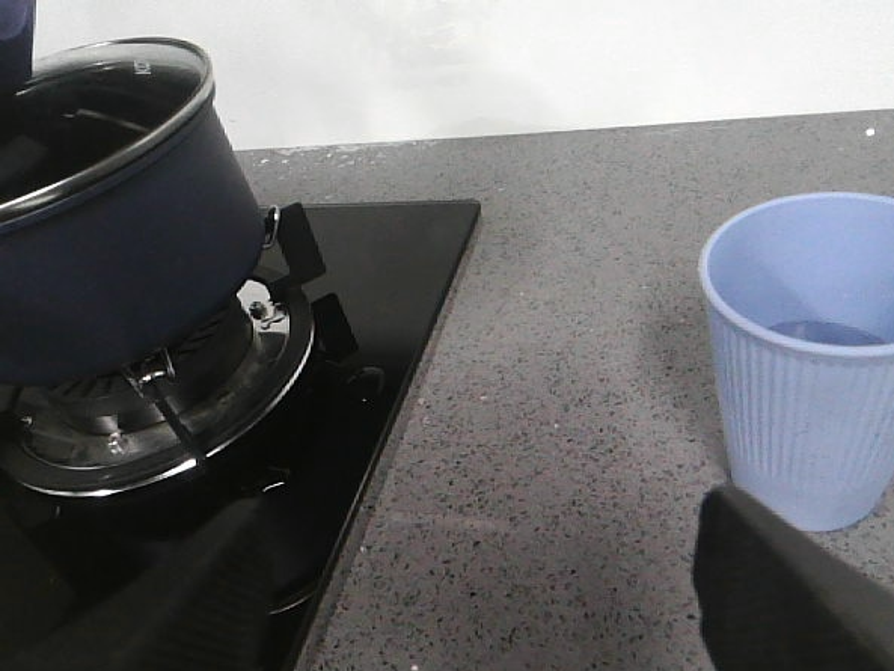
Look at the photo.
quick check: the light blue ribbed cup at (835, 290) left or right of the tool tip
Answer: Right.
How far ahead of your fingertips is the light blue ribbed cup at (835, 290), counting only the way the gripper faces, in centimeters?
Answer: 17.0 centimetres.
